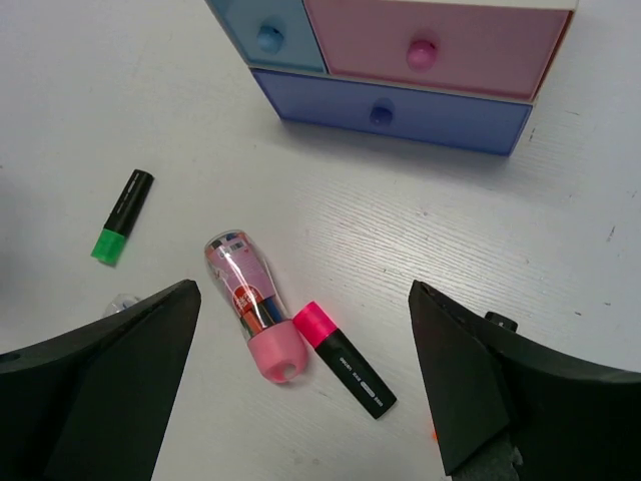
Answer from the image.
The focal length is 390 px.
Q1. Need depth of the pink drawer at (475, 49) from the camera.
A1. The camera is 23.8 centimeters from the pink drawer at (475, 49).

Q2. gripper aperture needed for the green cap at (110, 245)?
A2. I'd say 2.6 centimeters.

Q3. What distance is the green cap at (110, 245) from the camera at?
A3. It's about 40.7 centimeters away.

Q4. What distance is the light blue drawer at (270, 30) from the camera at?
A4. Its depth is about 28.0 centimeters.

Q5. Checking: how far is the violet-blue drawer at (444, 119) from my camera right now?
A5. Looks like 32.0 centimeters.

